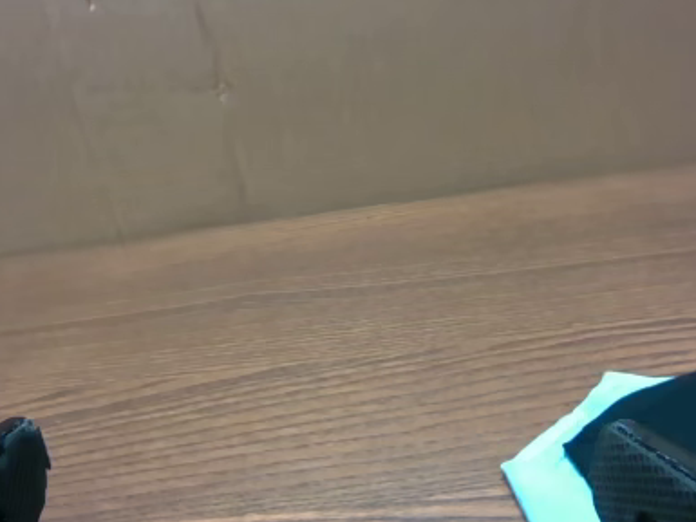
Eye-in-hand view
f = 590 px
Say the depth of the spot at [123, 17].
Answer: I'd estimate 54.8 cm.
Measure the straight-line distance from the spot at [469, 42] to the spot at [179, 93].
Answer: About 29.7 cm.
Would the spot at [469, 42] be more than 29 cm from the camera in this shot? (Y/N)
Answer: Y
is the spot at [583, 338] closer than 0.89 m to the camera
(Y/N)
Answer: Y
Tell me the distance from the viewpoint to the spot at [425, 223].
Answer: 58.8 cm.
